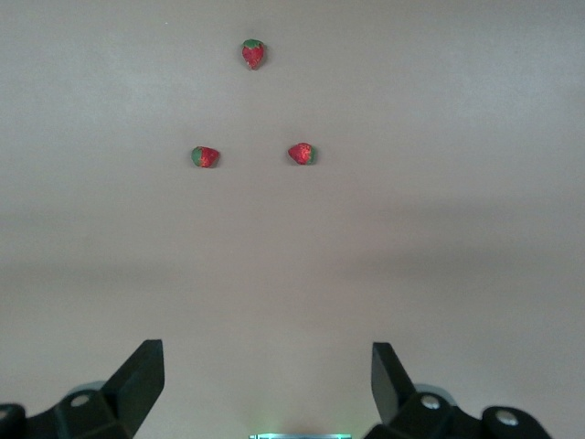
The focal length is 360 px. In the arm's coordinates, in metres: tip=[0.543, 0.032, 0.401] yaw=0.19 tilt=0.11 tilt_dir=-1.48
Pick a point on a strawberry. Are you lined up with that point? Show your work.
Strawberry: at (252, 48)
Spot straight below the gripper: (287, 201)
Gap right in the image ≈ -0.044 m
Gap up in the image ≈ 0.217 m
Image right, in the arm's axes = (cos(yaw), sin(yaw)) = (cos(0.19), sin(0.19)) = (0.982, 0.189)
Image up, in the arm's axes = (-sin(yaw), cos(yaw)) = (-0.189, 0.982)
Move = gap right * image right + gap up * image up = -0.044 * (0.982, 0.189) + 0.217 * (-0.189, 0.982) = (-0.084, 0.205) m
New position = tip + move = (0.543, 0.032) + (-0.084, 0.205) = (0.459, 0.237) m
Distance to move = sqrt((-0.084)^2 + 0.205^2) = 0.222 m
Lined up (within 0.02 m)? 0.222 >= 0.02, so no
